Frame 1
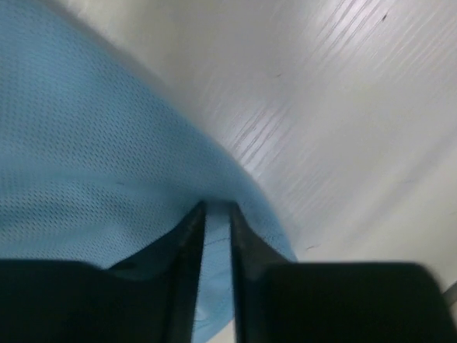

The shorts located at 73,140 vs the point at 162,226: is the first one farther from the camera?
nope
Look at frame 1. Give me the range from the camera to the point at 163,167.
~13.0 cm
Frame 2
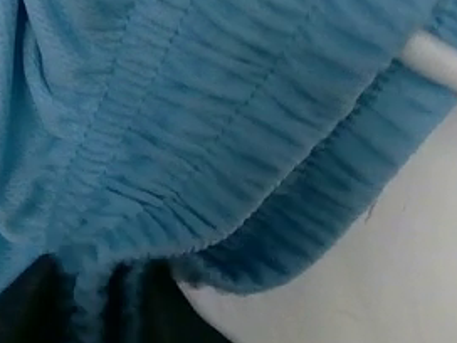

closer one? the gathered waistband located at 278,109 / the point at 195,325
the point at 195,325
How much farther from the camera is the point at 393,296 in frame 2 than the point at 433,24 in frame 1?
5.0 cm
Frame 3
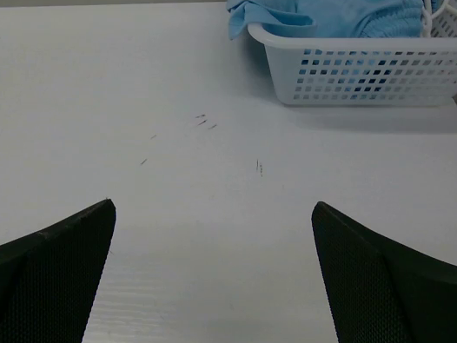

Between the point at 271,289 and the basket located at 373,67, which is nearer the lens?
the point at 271,289
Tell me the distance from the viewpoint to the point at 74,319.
~11.1 cm
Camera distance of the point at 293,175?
~33.1 cm
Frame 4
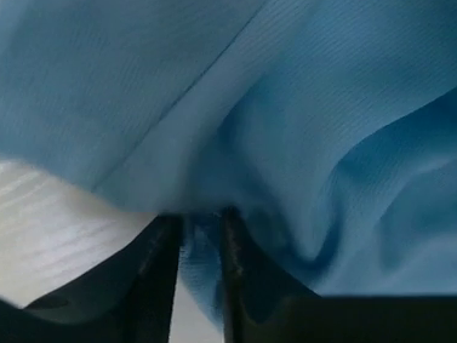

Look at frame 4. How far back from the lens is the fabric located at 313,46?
~12.8 cm
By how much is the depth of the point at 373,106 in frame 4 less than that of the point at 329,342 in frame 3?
10.5 cm
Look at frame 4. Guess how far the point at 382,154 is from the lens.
~15.1 cm
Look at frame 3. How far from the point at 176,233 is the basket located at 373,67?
~24.4 cm
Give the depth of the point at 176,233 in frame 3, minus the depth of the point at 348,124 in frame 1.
15.2 cm
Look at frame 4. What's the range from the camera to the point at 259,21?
~11.7 cm
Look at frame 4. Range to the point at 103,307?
~7.0 cm
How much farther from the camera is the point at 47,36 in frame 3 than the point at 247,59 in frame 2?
37.8 cm
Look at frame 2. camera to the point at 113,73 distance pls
~12.9 cm
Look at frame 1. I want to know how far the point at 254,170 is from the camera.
~14.7 cm
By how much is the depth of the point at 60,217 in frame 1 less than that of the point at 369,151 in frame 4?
2.1 cm
